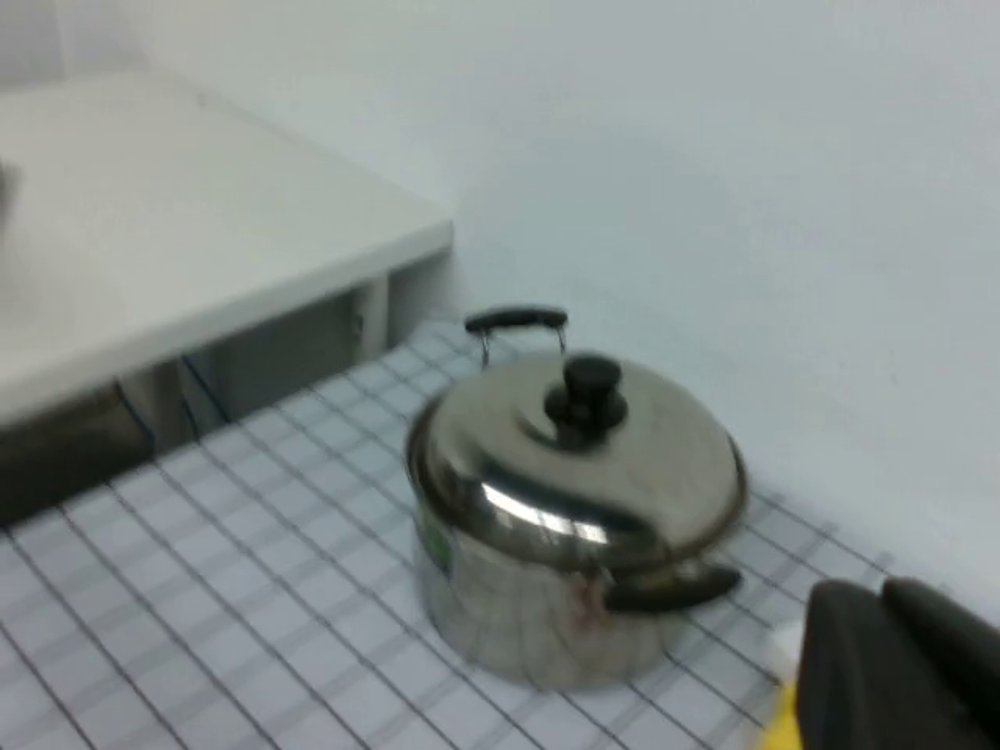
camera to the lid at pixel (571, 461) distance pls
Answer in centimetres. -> The depth is 57.4 cm.
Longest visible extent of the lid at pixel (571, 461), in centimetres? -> About 21.1 cm.
